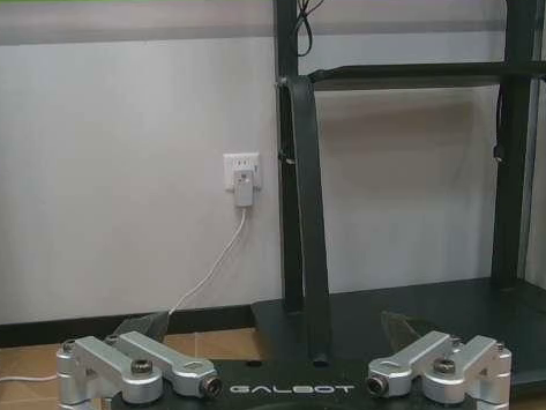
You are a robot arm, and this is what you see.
Looking through the camera, the spot at 337,209 is about 1101 mm away.
The real-world distance between the spot at 337,209 and the spot at 2,178 is approximately 766 mm.
The distance between the lens and the spot at 359,290 is 1149 mm.
The depth at the spot at 91,332 is 1043 mm.
Straight-line distance, the spot at 91,332 to the spot at 224,94: 637 mm.
Looking through the camera, the spot at 242,92 is about 1018 mm away.
The depth of the spot at 2,178 is 967 mm.
